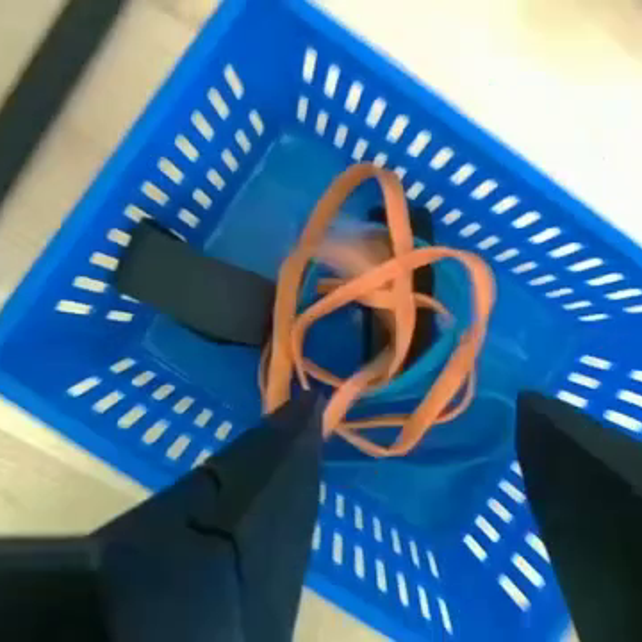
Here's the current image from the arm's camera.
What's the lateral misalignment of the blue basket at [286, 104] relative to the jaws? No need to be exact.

For the blue basket: 0.04 m left.

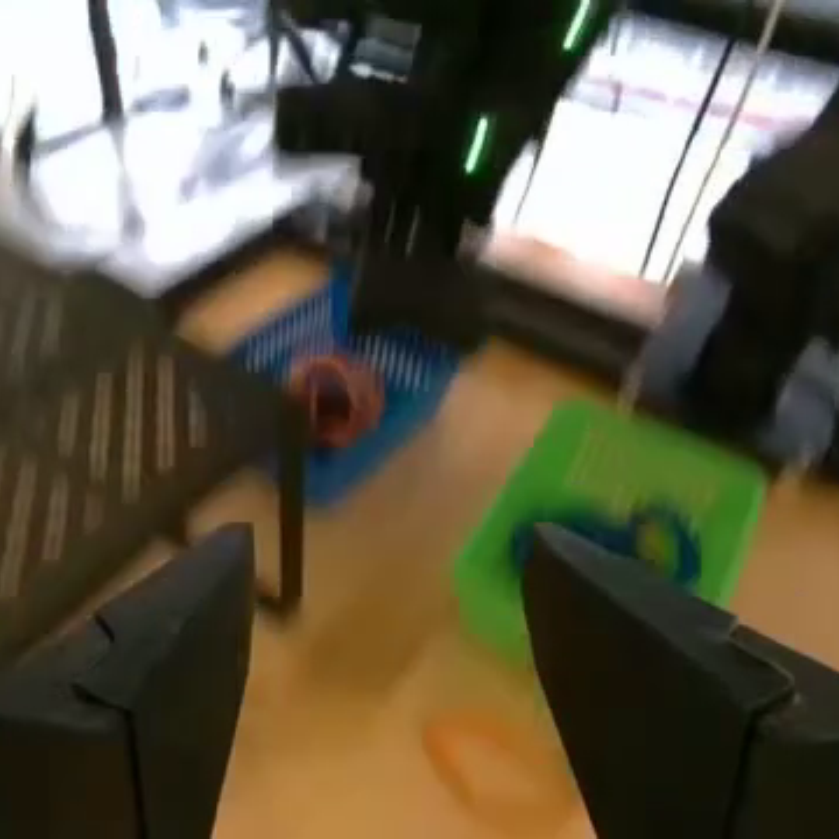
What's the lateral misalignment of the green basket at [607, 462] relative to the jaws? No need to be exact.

For the green basket: 0.16 m right.

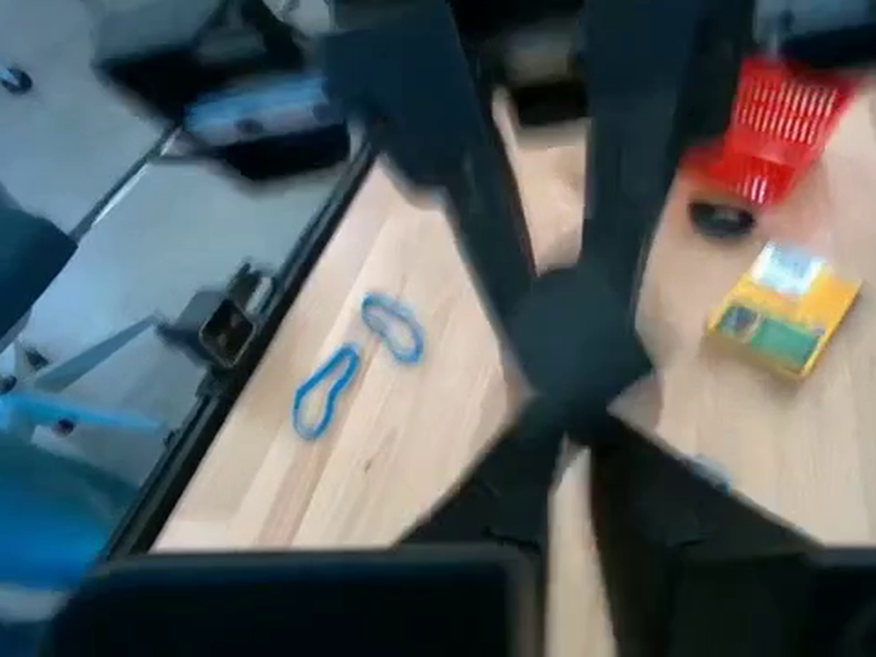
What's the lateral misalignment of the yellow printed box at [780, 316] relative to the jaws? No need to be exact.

For the yellow printed box: 0.17 m right.

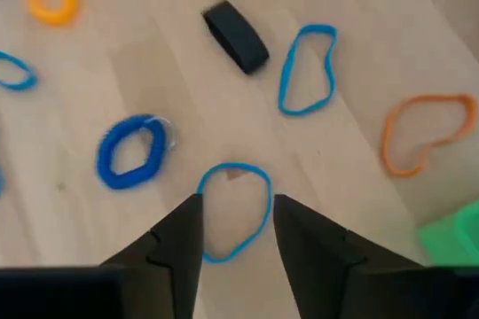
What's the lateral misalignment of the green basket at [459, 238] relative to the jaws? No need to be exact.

For the green basket: 0.09 m right.

